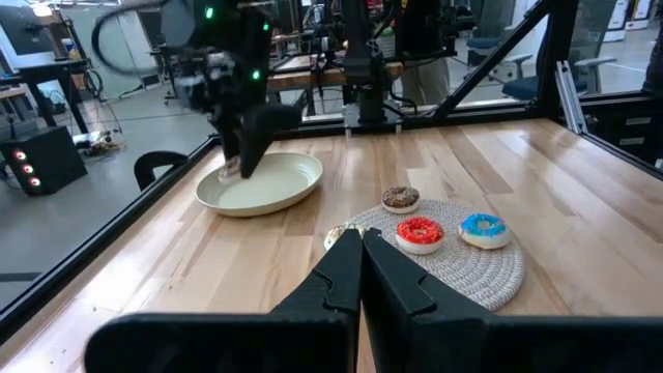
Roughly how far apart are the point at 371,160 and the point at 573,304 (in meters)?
0.390

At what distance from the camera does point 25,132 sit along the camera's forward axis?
2.994 metres

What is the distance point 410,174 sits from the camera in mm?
548

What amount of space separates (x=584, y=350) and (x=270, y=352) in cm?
3.4

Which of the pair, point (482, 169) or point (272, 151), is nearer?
point (482, 169)

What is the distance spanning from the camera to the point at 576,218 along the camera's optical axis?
39.6 cm

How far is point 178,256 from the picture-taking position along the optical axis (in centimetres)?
41.3

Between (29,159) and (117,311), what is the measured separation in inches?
132.65

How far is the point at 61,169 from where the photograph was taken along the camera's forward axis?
3.009 metres

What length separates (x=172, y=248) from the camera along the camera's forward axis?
431 mm

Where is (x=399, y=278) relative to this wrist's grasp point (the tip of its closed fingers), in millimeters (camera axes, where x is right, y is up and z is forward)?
(4, 0, -38)

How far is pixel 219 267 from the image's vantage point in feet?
1.270

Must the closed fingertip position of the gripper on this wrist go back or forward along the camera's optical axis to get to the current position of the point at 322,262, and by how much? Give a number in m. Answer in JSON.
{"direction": "back", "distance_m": 0.030}

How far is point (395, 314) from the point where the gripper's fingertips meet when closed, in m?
0.043

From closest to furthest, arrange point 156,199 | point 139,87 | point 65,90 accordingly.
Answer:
point 156,199, point 65,90, point 139,87

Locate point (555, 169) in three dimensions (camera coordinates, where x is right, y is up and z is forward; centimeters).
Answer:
(33.9, 3.0, 50.9)

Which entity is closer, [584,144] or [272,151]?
[584,144]

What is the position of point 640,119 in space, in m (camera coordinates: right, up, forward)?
(0.666, 0.151, 0.720)

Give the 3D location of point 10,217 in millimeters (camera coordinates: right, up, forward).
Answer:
(-2505, -216, 2575)

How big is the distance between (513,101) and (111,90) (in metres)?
5.379

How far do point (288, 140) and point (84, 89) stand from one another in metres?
4.833

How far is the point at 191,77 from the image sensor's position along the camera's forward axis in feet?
1.255

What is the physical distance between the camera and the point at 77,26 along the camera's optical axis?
3.923 meters

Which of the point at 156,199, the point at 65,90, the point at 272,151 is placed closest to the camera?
the point at 156,199

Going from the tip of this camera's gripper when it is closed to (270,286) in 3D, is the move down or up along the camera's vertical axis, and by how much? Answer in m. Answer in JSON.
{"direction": "down", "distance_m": 0.084}

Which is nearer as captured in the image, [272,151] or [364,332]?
[364,332]

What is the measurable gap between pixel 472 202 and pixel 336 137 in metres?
0.385
